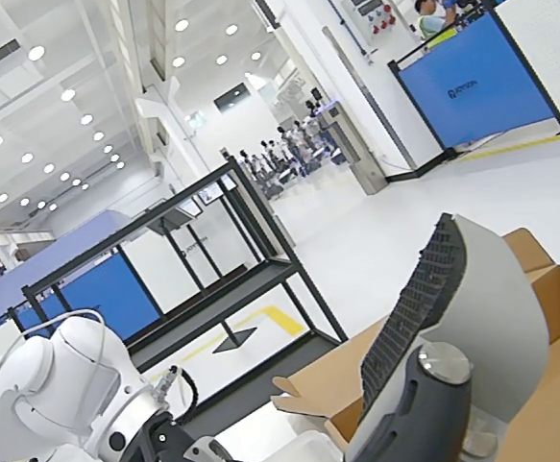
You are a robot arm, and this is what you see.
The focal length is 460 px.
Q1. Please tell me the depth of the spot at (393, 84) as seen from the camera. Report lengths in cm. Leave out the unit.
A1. 414.2

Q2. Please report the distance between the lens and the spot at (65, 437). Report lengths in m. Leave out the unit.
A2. 0.394

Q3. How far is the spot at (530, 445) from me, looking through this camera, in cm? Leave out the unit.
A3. 44.8

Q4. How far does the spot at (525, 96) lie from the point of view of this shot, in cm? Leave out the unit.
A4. 354.5

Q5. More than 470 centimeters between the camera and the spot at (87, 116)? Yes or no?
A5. yes

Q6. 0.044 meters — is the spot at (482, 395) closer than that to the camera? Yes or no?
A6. no

